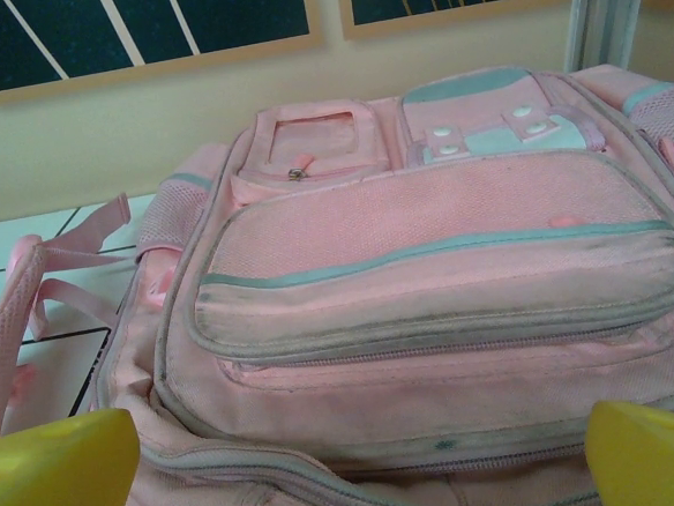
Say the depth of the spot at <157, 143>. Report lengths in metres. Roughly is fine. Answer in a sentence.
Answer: The estimated depth of the spot at <157, 143> from the camera is 0.47 meters.
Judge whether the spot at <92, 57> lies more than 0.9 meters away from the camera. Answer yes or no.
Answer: No.
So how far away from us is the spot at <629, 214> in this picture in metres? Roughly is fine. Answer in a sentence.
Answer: From the look of it, the spot at <629, 214> is 0.21 meters from the camera.
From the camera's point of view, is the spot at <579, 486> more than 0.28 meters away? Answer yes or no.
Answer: No.
